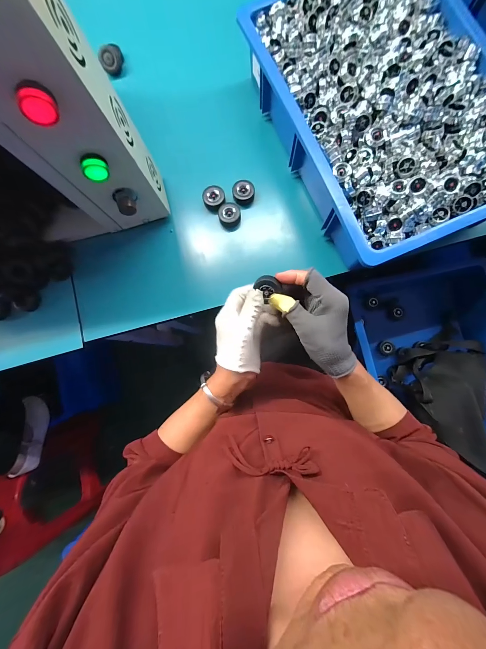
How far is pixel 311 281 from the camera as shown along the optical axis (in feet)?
1.030

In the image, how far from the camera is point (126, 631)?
0.166 metres

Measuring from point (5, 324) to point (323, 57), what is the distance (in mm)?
638

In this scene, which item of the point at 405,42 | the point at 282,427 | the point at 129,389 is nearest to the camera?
the point at 282,427

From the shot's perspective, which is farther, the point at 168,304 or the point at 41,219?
the point at 168,304

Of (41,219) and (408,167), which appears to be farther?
(41,219)

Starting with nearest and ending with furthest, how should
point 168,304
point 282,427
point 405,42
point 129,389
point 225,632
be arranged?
point 225,632 < point 282,427 < point 405,42 < point 168,304 < point 129,389

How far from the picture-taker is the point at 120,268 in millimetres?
492

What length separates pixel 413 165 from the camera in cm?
33.6

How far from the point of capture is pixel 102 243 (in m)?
0.454

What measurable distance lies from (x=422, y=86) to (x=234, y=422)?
51.1 centimetres

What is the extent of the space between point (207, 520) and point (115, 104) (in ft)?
1.450

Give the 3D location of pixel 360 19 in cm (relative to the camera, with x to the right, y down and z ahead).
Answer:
(17.1, -44.3, 36.8)

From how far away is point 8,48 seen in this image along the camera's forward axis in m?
0.187

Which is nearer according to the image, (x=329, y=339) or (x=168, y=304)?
(x=329, y=339)

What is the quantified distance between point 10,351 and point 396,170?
0.636 meters

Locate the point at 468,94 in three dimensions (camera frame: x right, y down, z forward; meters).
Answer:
(0.305, -0.311, 0.342)

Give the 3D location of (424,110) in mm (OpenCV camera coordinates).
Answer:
(241, -283, 335)

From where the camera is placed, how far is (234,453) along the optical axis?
11.02 inches

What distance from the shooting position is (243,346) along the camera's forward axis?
324 millimetres

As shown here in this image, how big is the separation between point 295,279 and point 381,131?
0.789ft

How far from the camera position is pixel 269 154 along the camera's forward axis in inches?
19.74

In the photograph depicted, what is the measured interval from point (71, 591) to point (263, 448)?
19.0 centimetres
